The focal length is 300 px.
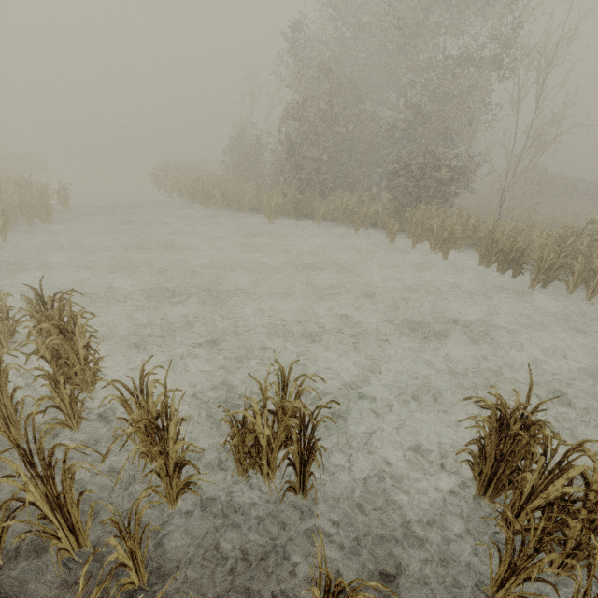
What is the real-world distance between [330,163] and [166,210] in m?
11.3

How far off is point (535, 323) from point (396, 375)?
526 cm

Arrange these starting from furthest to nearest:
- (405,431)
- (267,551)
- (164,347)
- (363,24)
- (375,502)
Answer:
(363,24)
(164,347)
(405,431)
(375,502)
(267,551)

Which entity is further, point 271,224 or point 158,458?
point 271,224

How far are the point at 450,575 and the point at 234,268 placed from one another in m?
9.95

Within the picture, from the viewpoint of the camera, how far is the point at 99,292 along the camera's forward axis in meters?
9.03

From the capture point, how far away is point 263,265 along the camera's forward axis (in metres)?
11.8

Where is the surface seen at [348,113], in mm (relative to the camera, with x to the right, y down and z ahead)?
(3184, -11815, 19047)

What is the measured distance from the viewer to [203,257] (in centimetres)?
1223

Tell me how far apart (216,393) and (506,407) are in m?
4.54

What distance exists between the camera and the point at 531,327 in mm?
8328

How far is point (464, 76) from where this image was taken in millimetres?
15539

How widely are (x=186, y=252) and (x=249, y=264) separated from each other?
2.98m

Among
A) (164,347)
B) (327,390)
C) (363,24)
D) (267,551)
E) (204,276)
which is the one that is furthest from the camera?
(363,24)

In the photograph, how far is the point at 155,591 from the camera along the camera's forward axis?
10.00 feet

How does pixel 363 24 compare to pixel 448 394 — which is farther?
pixel 363 24

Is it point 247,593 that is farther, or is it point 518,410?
point 518,410

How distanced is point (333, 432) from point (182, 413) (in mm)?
2590

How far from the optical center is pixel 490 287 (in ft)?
35.2

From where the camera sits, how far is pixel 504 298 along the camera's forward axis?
9945 millimetres

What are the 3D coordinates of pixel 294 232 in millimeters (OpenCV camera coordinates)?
(-230, -3652, 16344)

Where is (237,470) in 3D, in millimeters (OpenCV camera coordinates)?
(-850, 2381, 4152)
